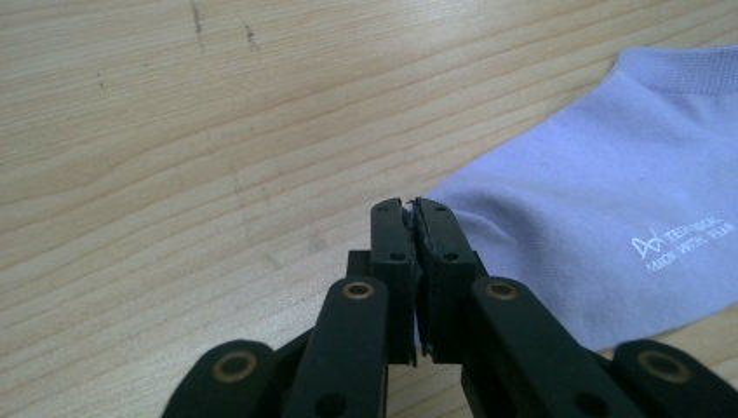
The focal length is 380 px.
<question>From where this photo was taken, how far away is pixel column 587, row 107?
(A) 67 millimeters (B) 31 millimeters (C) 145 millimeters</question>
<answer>(C)</answer>
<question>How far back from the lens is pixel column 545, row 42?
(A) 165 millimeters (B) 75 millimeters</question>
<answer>(A)</answer>
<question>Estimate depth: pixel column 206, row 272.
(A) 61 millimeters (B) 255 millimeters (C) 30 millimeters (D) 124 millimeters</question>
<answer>(D)</answer>
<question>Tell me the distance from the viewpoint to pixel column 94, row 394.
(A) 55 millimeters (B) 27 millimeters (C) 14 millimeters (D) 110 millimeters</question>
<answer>(D)</answer>
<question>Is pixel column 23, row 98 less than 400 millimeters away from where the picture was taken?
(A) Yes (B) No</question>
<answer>(A)</answer>
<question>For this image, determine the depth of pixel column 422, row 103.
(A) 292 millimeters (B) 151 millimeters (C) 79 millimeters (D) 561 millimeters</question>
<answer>(B)</answer>
